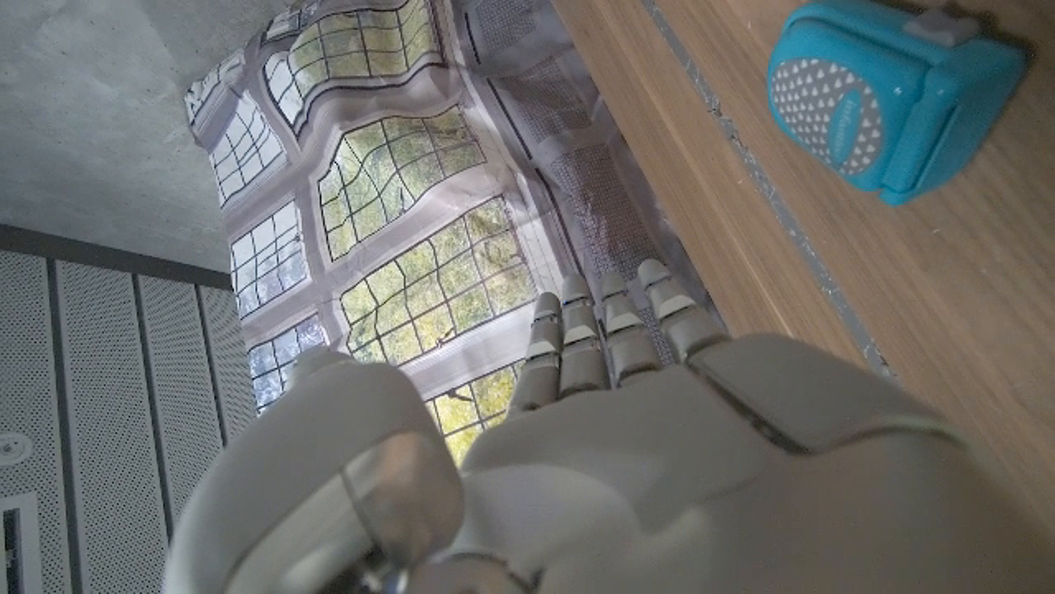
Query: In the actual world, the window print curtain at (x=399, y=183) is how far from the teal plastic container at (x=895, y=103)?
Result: Around 59.0 centimeters.
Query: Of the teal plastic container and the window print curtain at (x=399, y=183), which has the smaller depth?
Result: The teal plastic container.
